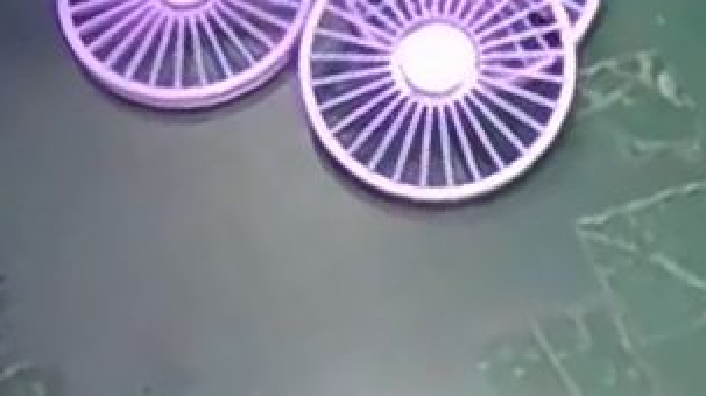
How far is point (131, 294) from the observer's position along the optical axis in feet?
1.54

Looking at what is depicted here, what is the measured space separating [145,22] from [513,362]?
0.547 ft

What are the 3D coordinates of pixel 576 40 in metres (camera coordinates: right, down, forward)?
(0.074, -0.052, 0.483)

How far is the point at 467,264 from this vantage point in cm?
46.5

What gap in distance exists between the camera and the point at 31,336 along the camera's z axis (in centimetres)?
46.8

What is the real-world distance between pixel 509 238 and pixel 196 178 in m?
0.10

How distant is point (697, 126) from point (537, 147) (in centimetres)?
5.8

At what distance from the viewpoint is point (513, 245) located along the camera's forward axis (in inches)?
18.35

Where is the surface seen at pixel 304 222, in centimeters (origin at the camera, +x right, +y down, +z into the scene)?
(-1.6, 0.8, 47.3)

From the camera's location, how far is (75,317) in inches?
18.50

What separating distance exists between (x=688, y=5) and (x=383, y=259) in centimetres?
13.9

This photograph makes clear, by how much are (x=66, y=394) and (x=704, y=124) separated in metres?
0.22

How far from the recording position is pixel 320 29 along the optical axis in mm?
476

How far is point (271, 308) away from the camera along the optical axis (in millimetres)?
464

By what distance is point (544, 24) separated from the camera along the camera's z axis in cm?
47.1

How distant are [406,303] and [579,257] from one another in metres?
0.06

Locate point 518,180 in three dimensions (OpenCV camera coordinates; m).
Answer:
(0.053, -0.006, 0.471)

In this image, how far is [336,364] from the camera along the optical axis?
17.99 inches
